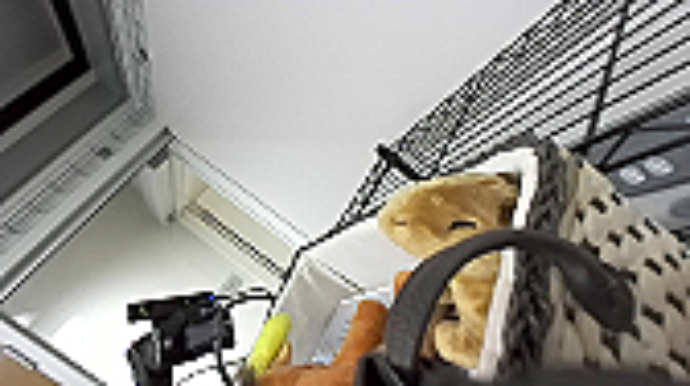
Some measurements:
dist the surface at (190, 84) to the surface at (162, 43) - 14cm
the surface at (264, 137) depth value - 117cm
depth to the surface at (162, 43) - 107cm
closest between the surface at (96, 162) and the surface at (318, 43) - the surface at (318, 43)
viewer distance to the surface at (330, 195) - 123cm
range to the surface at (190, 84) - 116cm
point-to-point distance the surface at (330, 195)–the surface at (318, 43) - 56cm
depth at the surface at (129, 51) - 116cm
